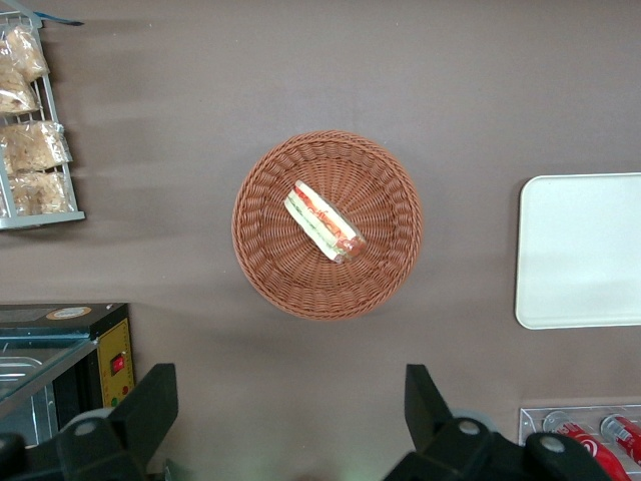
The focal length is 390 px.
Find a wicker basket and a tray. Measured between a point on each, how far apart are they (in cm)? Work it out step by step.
Wicker basket: at (390, 191), depth ≈ 58.5 cm
Tray: at (581, 251), depth ≈ 63.3 cm
Difference across the image ≈ 33.5 cm
Depth difference = 63.3 − 58.5 = 4.8 cm
Distance = √(difference across the image² + depth difference²) = √(33.5² + 4.8²) = 33.8 cm
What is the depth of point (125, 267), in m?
0.630
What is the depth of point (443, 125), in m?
0.602
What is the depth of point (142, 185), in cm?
60.9
